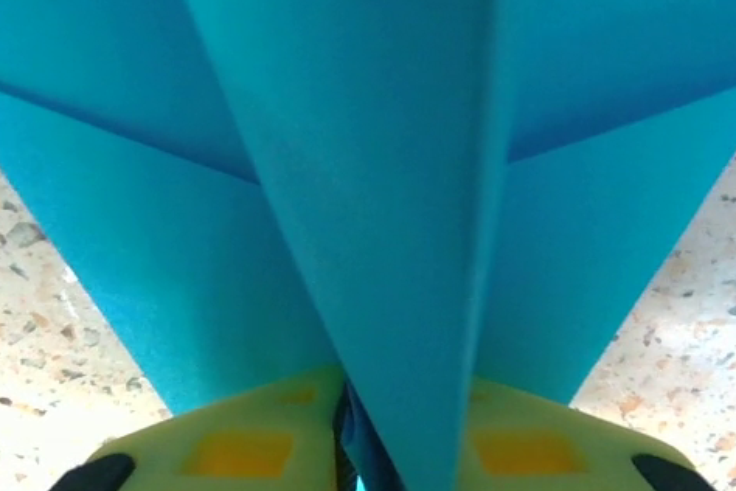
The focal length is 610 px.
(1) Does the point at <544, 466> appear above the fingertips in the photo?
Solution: nope
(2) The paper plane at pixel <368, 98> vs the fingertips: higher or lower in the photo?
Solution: higher
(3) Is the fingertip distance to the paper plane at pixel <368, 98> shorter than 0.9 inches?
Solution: nope
